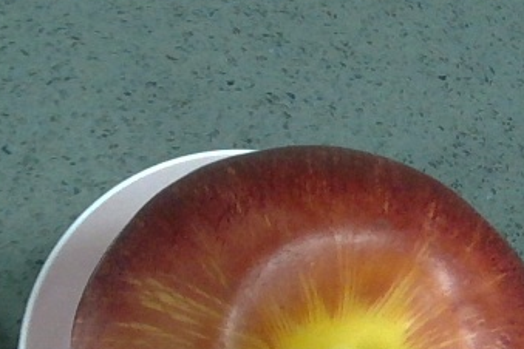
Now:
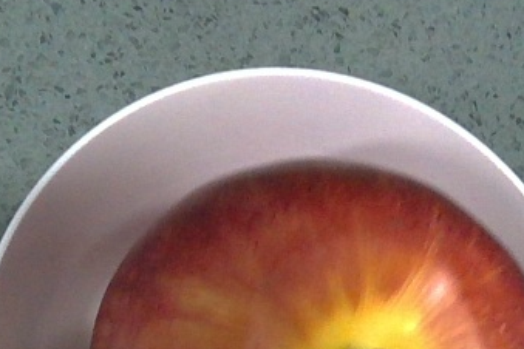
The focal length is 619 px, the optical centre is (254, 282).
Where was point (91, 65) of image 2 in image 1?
[91, 139]
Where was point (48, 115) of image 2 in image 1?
[57, 178]
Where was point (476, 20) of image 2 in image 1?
[395, 103]
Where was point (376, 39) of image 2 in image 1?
[316, 117]
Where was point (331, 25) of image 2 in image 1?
[281, 107]
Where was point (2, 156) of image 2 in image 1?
[21, 211]
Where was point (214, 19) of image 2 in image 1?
[188, 102]
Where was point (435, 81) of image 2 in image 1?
[363, 150]
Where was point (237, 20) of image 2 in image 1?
[206, 103]
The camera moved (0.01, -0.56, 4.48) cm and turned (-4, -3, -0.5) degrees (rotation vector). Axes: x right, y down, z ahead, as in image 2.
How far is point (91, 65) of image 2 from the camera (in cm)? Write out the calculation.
Match in image 1: (91, 139)
Lens distortion: small
Corrected for the turn = (91, 139) rotated by (4, 3, 0.5) degrees = (124, 93)
Parallax in x = 124 - 91 = 33 px
Pixels from centre = 124 - 254 = -130 px
Depth = (focal length × move right - pixels from centre × move ahead) / parallax = (619 × 0.01 - (-130) × 4.48) / 33 = (6.19 - (-582.4)) / 33 = 588.59 / 33 = 17.8 cm
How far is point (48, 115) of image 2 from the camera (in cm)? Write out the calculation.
Match in image 1: (57, 178)
Lens distortion: small
Corrected for the turn = (57, 178) rotated by (4, 3, 0.5) degrees = (91, 133)
Parallax in x = 91 - 48 = 43 px
Pixels from centre = 91 - 254 = -163 px
Depth = (focal length × move right - pixels from centre × move ahead) / parallax = (619 × 0.01 - (-163) × 4.48) / 43 = (6.19 - (-730.24)) / 43 = 736.43 / 43 = 17.1 cm
